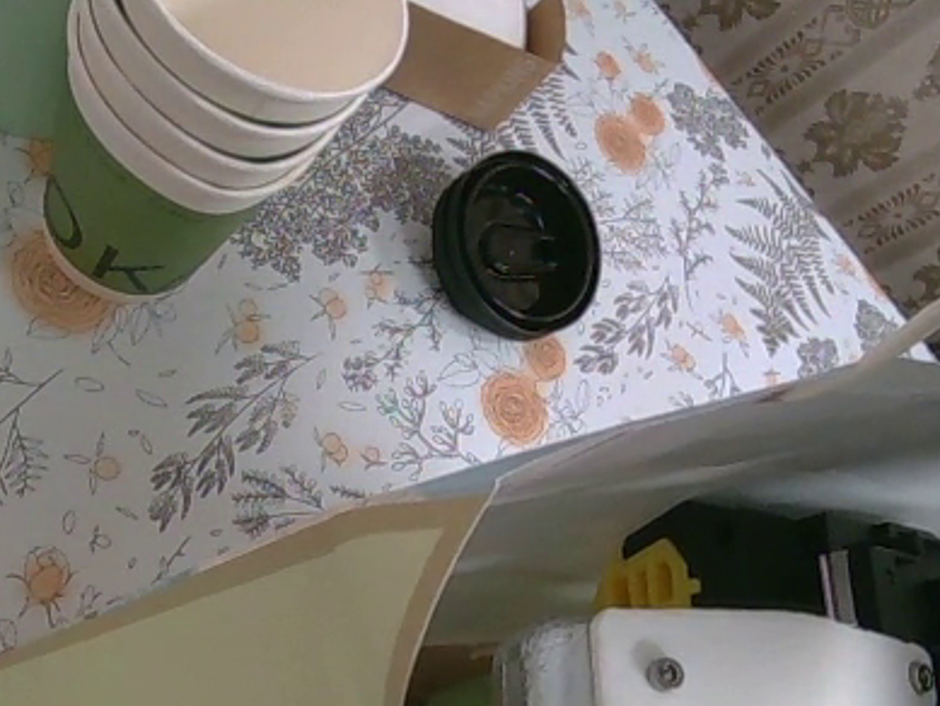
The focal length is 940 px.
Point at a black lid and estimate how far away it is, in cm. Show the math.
Position in the image: (513, 230)
Edge pixels: (515, 153), (515, 339)
Apparent size = 339 - 153 = 186 px
Real size ≈ 9.2 cm
Distance = focal length * real size / apparent size = 940 * 9.2 / 186 = 46.5 cm
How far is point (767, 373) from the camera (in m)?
0.58
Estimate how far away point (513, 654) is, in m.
0.17
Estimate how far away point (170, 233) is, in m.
0.32
